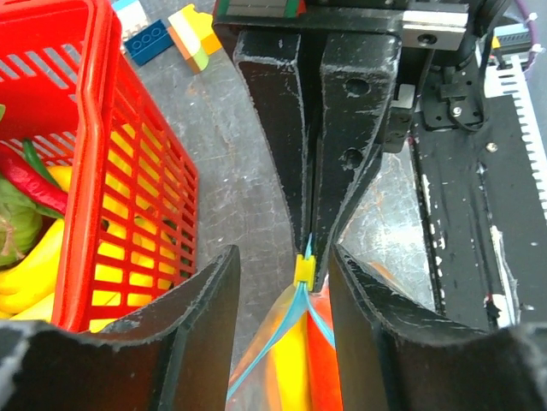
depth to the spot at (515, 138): 0.39 m
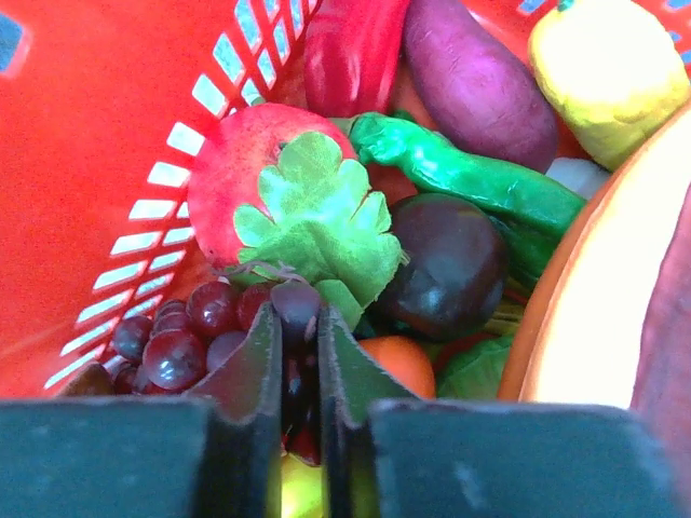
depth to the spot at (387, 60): 0.22 m
